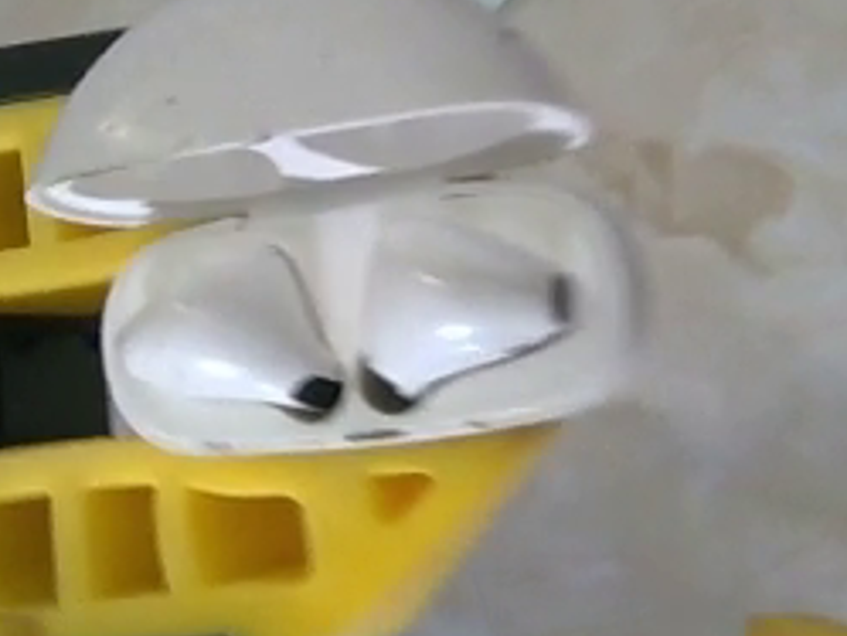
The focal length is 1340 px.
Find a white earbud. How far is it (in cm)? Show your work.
Location: (464, 300)
Opposite edges: (366, 332), (536, 255)
Span in the image = sqrt((536 - 366)^2 + (332 - 255)^2) = 187 px
True span ≈ 1.6 cm
Distance from the camera = focal length * true span / span in the image = 1340 * 1.6 / 187 = 11.5 cm
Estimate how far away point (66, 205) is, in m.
0.114
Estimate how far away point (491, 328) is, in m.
0.106
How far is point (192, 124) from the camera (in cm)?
10.4
